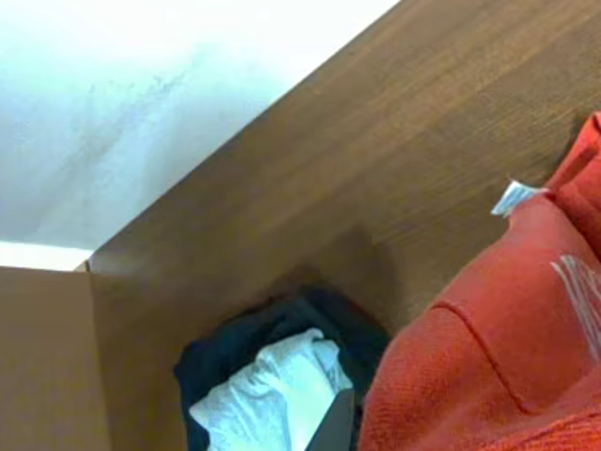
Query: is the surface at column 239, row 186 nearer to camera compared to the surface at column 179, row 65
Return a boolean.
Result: False
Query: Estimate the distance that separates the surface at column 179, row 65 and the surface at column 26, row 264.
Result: 44.3 cm
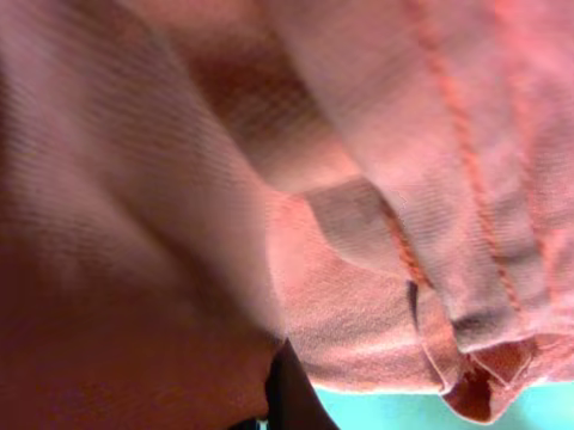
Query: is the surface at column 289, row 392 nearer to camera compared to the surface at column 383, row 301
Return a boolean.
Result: True
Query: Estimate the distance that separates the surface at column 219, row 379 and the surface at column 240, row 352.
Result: 1.0 cm
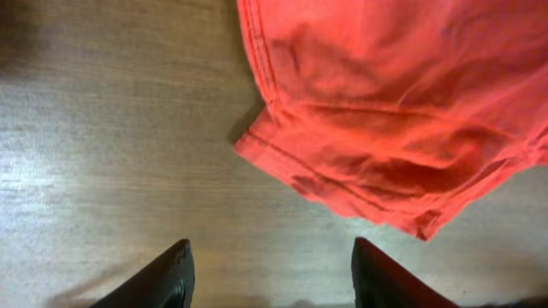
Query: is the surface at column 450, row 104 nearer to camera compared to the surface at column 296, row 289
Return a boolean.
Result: True
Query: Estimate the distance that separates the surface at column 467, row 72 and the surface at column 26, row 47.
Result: 24.5 cm
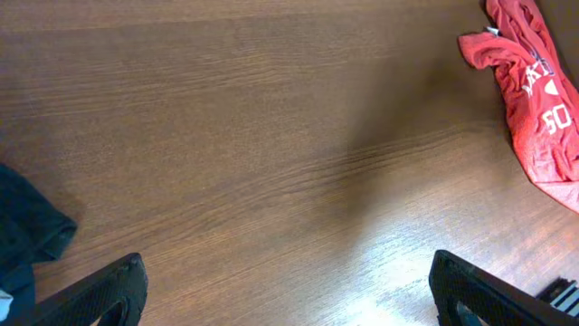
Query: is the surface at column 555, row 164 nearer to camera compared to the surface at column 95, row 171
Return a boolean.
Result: False
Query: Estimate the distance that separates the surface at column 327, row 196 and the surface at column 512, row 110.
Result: 47.4 cm
